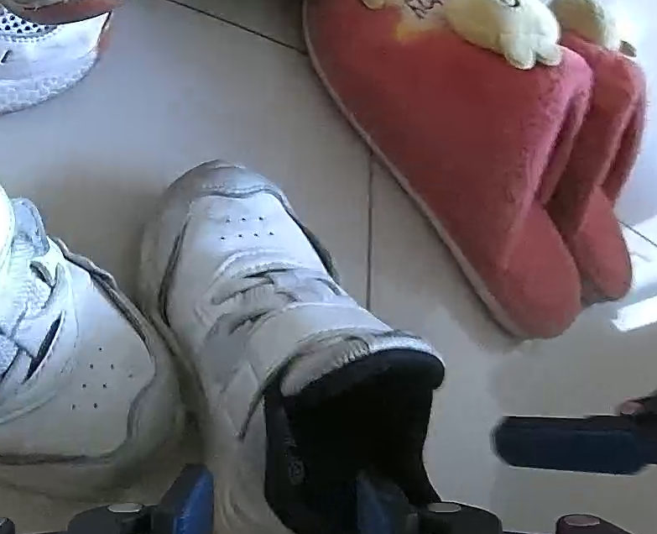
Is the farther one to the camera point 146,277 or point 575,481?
point 575,481

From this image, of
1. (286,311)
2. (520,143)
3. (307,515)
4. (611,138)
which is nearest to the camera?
(307,515)

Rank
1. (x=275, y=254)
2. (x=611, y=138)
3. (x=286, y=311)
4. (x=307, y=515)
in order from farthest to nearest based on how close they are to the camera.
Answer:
(x=611, y=138) > (x=275, y=254) > (x=286, y=311) > (x=307, y=515)

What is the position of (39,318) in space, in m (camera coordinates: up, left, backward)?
(-0.013, 0.077, -0.154)

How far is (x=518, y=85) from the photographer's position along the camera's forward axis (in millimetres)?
268

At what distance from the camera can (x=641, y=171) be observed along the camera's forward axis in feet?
1.649

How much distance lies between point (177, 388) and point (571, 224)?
25.8 centimetres

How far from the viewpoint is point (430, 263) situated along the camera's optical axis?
0.314 metres

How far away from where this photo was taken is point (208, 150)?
0.264 m

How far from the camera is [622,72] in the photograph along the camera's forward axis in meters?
0.328

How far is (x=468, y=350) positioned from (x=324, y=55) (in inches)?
6.41

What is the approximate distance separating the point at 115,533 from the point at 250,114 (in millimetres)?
226

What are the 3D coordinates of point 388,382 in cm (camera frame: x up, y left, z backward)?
(-2.8, -1.5, -15.2)

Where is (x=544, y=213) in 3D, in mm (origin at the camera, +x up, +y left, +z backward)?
(32, -122, -339)

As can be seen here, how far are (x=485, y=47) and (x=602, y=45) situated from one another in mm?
115

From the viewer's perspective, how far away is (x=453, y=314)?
31.2 cm

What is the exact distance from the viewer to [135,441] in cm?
17.9

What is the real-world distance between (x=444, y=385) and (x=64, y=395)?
0.186 m

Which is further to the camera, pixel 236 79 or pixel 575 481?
pixel 575 481

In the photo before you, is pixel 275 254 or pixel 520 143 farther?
pixel 520 143

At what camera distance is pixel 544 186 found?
34.4cm

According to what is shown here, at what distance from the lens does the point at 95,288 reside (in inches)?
7.13

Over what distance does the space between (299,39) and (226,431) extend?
0.735 feet
